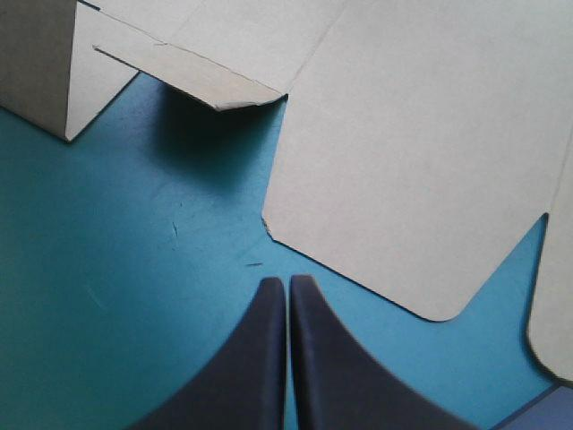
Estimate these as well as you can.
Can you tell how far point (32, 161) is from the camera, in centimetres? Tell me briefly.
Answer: Point (32, 161) lies at roughly 23.7 centimetres from the camera.
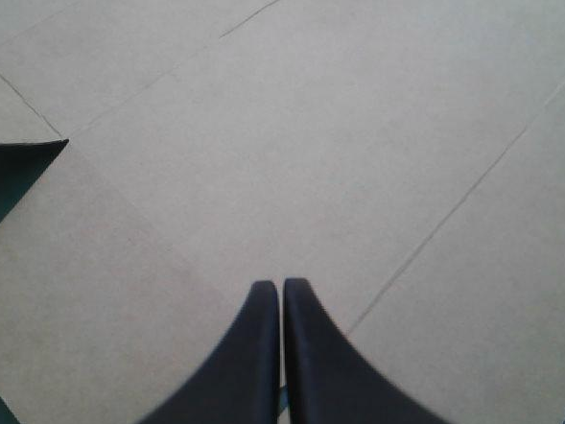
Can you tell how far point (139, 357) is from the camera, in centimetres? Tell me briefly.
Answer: Point (139, 357) lies at roughly 20.1 centimetres from the camera.
